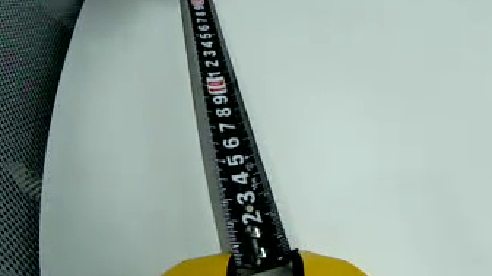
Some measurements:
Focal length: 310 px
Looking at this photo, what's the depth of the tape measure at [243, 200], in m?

0.134 m

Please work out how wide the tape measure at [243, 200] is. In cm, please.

2.6 cm

